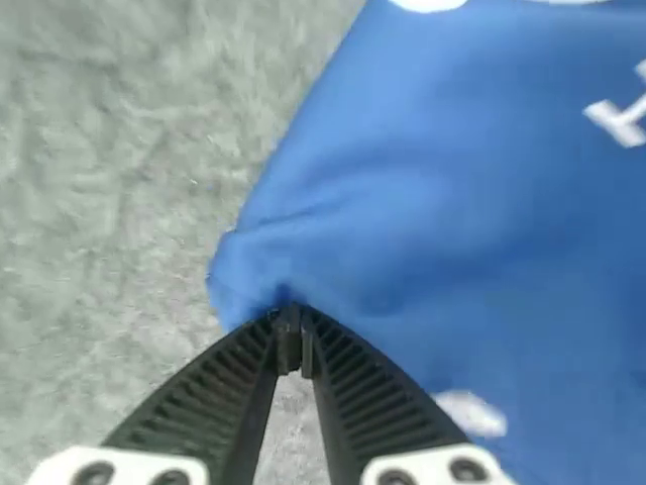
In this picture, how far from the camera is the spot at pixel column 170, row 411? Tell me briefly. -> 88 mm or so.
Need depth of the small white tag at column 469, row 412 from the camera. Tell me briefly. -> Around 145 mm.
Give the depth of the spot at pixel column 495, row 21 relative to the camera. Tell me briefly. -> About 123 mm from the camera.
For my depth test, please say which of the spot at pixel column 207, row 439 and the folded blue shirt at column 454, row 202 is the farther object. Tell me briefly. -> The folded blue shirt at column 454, row 202, I'd say.
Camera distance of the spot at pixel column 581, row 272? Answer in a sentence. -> It's about 139 mm away.
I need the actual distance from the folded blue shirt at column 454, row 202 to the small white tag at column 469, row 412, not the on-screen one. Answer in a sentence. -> I get 67 mm.
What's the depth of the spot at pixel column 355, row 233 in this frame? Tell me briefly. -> 132 mm or so.
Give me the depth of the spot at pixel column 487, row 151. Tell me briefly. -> Maybe 130 mm.
